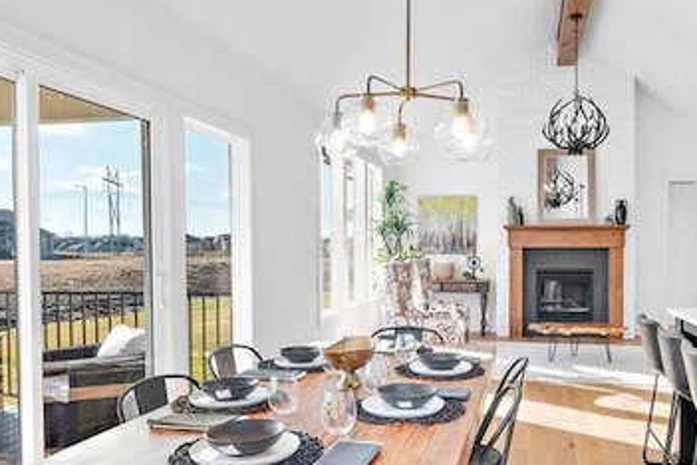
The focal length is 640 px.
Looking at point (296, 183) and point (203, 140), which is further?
point (296, 183)

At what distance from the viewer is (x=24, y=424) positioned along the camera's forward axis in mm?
2705

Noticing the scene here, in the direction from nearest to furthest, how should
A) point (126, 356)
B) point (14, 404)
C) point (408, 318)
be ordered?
1. point (14, 404)
2. point (126, 356)
3. point (408, 318)

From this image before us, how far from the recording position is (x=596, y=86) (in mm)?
7557

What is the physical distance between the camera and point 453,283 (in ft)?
25.8

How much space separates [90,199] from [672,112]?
7046 mm

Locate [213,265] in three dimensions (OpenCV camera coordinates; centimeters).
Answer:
(-85, 22, 424)

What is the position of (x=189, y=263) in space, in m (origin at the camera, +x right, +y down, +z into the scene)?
(-0.92, 0.19, 3.90)

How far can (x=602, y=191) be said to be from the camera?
7.49 metres

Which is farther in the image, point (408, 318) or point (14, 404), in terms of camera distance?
point (408, 318)

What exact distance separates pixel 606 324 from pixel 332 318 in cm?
319

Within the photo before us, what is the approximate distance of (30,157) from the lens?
2750mm

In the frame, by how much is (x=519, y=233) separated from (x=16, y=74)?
597cm

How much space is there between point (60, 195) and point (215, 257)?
1.36m

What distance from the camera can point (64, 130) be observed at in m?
3.06

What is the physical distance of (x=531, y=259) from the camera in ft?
25.3

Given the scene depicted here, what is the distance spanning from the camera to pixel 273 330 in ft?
16.2

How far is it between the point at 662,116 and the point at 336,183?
13.9ft

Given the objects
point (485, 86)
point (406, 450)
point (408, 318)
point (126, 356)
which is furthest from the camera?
point (485, 86)

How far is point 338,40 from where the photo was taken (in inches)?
185

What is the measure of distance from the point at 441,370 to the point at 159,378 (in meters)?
1.08

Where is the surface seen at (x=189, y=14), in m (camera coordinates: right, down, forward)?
(-0.84, -1.18, 3.64)
